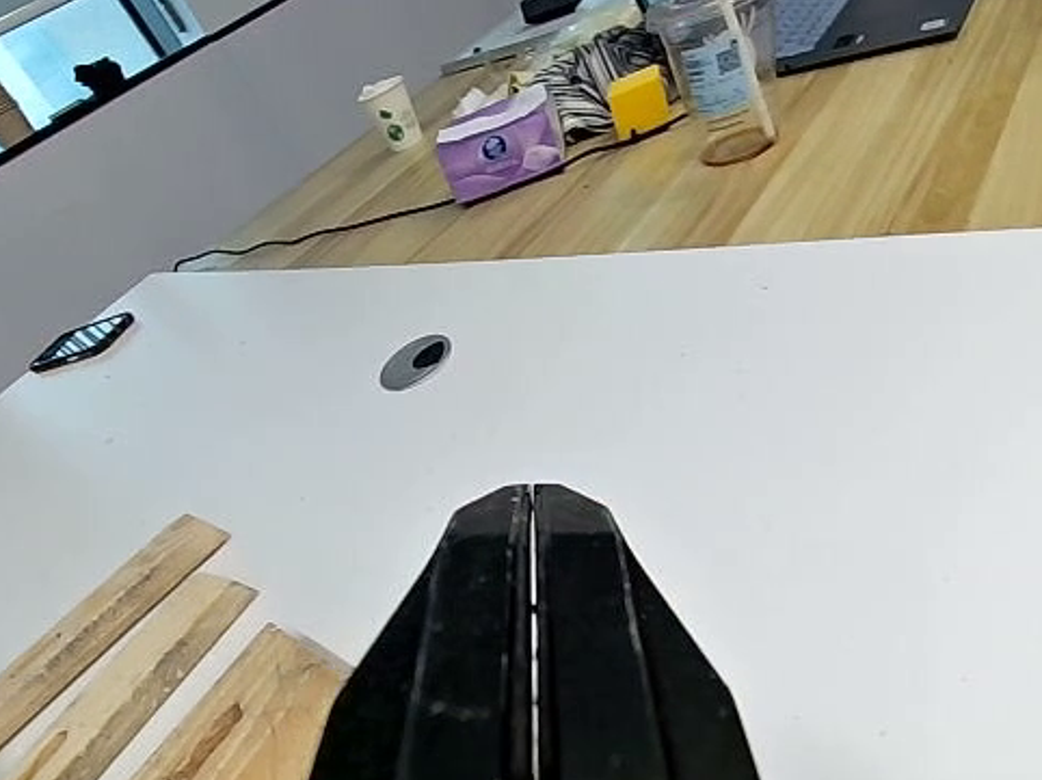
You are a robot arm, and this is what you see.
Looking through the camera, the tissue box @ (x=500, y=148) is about 0.65 m away.
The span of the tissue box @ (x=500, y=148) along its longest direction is 0.12 m.
